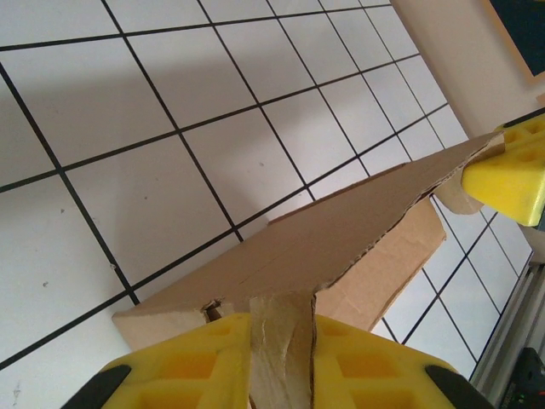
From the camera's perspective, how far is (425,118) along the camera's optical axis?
0.532 metres

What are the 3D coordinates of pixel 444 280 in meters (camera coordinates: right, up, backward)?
(0.226, -0.096, -0.434)

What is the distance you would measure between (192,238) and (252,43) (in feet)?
0.788

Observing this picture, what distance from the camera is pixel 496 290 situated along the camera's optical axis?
0.492 meters

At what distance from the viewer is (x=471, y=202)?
0.600 feet

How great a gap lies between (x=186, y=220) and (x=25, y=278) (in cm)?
11.5

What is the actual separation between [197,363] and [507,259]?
61.0 centimetres

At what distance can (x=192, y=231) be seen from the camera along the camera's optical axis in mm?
279

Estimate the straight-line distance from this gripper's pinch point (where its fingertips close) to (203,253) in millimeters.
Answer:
194

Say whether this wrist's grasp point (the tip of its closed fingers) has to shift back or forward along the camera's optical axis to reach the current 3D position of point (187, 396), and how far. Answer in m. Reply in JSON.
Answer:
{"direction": "back", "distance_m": 0.036}

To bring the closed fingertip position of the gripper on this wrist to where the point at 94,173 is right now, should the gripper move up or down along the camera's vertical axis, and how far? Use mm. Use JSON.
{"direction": "up", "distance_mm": 59}

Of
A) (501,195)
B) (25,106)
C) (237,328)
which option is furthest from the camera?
(25,106)

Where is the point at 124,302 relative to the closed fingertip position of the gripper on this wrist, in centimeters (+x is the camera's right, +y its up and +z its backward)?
(-10.5, -3.4, -14.4)

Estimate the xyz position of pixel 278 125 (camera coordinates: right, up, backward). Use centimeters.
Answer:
(0.9, 8.7, -36.5)

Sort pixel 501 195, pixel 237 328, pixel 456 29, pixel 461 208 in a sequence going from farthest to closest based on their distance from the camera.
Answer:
pixel 456 29
pixel 461 208
pixel 501 195
pixel 237 328

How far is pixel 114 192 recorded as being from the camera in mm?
256

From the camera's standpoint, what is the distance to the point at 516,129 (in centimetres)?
17.8

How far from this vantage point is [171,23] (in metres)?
0.331

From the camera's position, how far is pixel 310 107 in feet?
1.307

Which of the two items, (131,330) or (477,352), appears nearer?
(131,330)

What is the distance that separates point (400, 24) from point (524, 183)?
539 millimetres

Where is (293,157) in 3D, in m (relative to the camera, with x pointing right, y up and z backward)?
(0.024, 0.053, -0.362)

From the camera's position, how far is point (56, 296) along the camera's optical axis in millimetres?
218

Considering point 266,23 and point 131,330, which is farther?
point 266,23

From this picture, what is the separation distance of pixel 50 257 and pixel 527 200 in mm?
280

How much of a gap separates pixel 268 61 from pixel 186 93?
0.394 feet

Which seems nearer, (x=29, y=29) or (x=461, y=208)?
(x=461, y=208)
